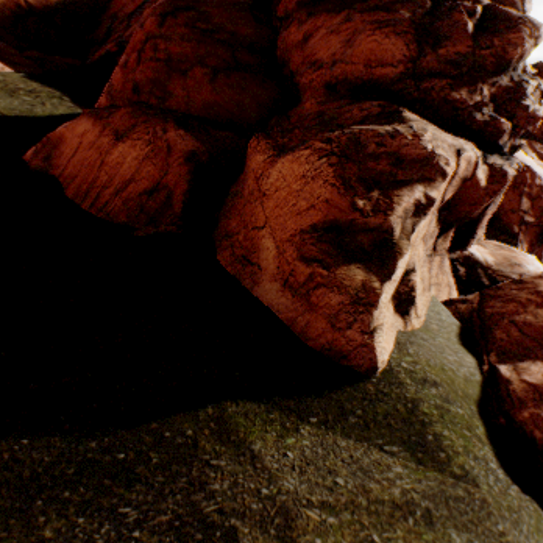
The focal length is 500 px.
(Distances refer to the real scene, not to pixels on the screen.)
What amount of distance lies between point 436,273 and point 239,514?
6.46m

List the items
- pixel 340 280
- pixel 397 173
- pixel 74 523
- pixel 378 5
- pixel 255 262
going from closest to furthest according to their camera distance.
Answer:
pixel 74 523
pixel 340 280
pixel 397 173
pixel 255 262
pixel 378 5

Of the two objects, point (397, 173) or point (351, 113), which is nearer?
point (397, 173)

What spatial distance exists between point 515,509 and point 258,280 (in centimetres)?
423

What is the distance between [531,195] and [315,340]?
16.6m

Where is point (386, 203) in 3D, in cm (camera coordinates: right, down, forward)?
(154, -95, 681)

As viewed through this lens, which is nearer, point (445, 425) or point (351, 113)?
point (445, 425)

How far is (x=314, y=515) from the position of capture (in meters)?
3.98

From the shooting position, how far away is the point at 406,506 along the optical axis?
14.1 ft

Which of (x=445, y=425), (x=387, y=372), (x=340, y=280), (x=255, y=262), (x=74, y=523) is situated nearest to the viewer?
(x=74, y=523)

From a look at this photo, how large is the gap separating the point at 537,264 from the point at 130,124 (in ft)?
30.4

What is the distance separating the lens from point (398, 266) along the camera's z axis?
21.2ft

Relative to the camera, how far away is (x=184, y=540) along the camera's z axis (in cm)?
370

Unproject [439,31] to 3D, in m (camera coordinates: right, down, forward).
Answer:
(2.92, -4.22, 8.60)

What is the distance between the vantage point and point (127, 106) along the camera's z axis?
11.1 metres

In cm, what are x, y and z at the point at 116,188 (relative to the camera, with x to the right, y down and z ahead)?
(-351, -193, 1095)

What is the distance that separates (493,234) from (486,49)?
38.5ft

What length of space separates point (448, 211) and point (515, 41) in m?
3.07

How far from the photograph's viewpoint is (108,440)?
4.80 meters

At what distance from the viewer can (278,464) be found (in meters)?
4.43

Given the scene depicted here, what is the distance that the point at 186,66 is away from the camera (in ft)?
37.7

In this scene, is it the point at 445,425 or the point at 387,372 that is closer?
the point at 445,425
